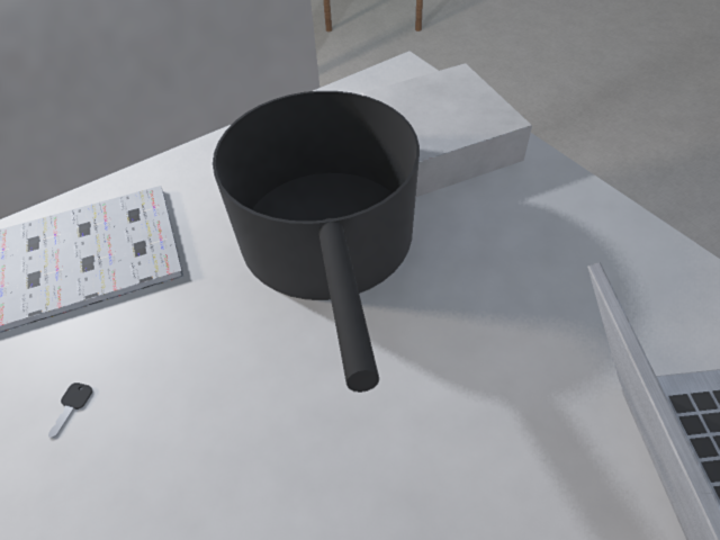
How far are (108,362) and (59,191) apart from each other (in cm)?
63.2

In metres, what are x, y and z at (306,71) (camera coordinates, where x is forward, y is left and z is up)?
(1.175, 0.112, 0.418)

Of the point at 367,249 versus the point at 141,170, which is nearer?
the point at 367,249

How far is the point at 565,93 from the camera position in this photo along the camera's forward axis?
6.652 feet

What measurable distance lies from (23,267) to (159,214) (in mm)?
150

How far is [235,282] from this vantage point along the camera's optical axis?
1.923 feet

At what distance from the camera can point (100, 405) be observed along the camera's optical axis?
50.2cm

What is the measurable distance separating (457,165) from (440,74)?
0.504 feet

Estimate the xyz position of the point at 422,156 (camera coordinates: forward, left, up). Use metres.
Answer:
(0.621, -0.070, 0.126)

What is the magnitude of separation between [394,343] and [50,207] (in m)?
0.452

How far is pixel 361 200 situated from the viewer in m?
0.652

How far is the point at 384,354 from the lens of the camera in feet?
1.720

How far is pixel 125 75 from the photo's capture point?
0.963 metres

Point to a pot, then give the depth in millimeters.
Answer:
(322, 180), 677 millimeters

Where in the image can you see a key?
(71, 403)

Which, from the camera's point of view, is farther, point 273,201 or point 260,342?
point 273,201

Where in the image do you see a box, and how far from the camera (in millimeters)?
(457, 126), 654 millimeters

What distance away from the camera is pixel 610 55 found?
2177mm

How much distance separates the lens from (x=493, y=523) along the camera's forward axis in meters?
0.427

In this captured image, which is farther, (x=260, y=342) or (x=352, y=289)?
(x=260, y=342)
